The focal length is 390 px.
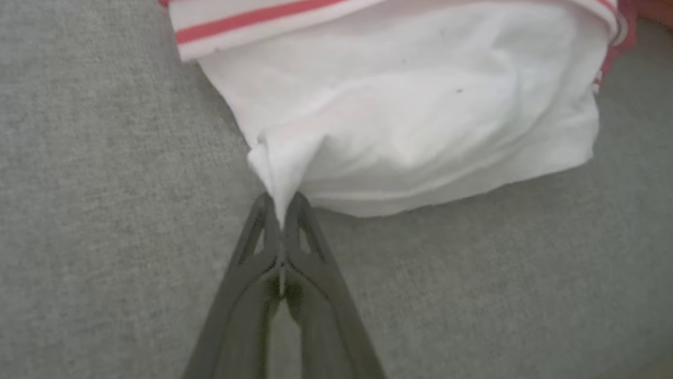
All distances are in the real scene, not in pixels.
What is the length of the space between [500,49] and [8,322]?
0.156m

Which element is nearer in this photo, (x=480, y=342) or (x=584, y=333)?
(x=480, y=342)

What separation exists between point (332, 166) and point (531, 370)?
10.8 cm

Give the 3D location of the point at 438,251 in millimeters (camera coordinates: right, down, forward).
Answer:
(34, 21, 140)

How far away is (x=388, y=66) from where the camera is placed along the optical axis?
0.122m

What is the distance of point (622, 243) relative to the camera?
18.4 cm

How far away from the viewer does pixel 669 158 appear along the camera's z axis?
0.707ft

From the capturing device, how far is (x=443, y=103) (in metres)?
0.118

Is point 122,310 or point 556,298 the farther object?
point 556,298

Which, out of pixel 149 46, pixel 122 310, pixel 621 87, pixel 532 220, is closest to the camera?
pixel 122 310

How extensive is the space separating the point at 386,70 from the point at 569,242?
0.354 ft

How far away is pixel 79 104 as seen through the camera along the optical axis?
10.2 cm

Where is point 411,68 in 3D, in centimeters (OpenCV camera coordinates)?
(2.3, -3.8, 12.3)

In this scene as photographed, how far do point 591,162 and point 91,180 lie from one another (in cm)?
20.1

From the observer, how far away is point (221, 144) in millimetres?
117

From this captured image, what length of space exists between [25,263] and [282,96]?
83 millimetres

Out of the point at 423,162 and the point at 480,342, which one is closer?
the point at 423,162

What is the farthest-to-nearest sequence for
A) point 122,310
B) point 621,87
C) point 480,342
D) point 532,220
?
point 621,87 → point 532,220 → point 480,342 → point 122,310

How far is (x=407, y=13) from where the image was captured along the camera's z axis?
12.3 cm

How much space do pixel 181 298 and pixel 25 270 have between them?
0.040 metres

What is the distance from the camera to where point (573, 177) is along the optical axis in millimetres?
179

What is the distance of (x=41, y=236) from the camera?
0.090 meters

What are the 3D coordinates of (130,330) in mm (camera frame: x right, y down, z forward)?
(-53, 37, 94)
